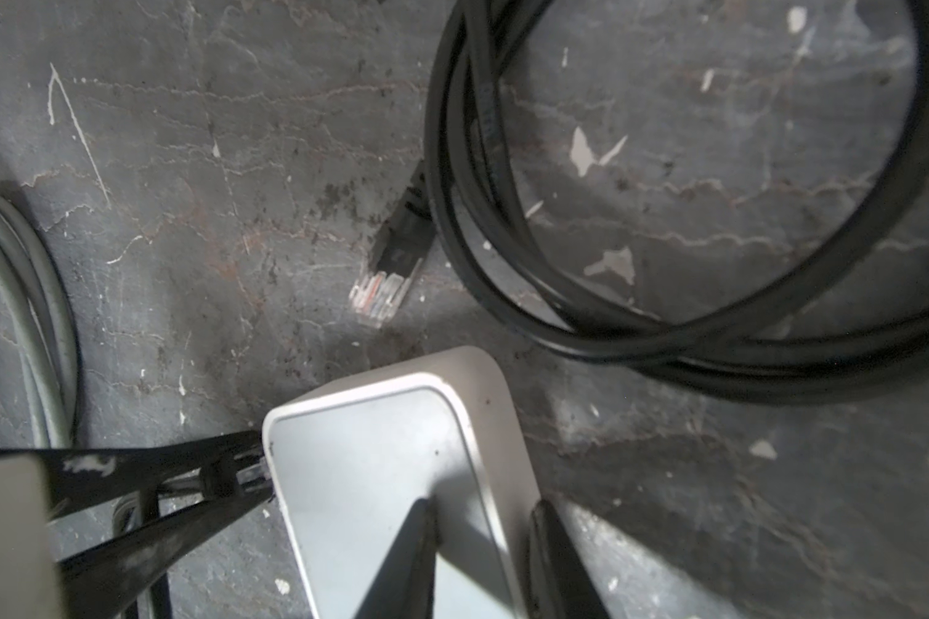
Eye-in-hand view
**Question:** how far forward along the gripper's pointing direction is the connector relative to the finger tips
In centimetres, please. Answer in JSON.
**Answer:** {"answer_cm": 3.6}

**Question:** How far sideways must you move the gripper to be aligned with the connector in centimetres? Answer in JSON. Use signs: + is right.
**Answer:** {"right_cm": -1.9}

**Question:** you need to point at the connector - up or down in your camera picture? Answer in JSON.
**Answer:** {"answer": "up"}

